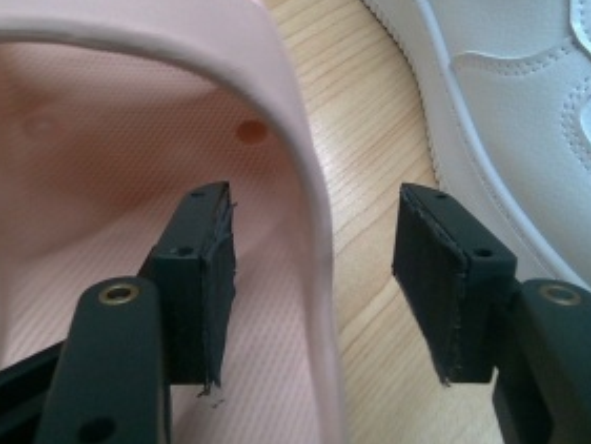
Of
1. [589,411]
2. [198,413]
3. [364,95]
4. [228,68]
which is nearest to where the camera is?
[589,411]

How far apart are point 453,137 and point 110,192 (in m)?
0.120

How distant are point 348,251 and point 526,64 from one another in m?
0.080

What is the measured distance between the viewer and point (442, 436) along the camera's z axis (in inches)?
5.41

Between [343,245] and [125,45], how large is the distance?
0.345 ft

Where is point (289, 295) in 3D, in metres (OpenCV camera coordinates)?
(-0.002, 0.022, 0.139)

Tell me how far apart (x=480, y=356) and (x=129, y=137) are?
119 mm

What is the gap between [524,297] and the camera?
0.239 feet

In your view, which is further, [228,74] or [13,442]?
[228,74]

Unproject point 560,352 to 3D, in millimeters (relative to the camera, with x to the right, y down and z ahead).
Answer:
(35, 17, 61)

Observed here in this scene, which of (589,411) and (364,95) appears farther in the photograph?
(364,95)

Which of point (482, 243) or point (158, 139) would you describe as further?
point (158, 139)

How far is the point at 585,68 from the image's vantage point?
0.127 metres

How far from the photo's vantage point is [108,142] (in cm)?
14.3

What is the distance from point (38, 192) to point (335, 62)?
0.132 metres

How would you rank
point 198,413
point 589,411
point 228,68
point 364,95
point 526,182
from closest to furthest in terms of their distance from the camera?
1. point 589,411
2. point 228,68
3. point 198,413
4. point 526,182
5. point 364,95

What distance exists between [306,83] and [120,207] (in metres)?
0.094

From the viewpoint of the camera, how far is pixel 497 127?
5.80 inches

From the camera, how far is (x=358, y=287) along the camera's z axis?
0.155 metres

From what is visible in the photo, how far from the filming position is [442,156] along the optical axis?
0.175m

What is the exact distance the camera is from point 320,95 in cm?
19.1

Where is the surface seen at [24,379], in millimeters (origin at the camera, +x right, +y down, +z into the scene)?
(-40, 23, 65)

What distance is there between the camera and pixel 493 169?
0.150 metres
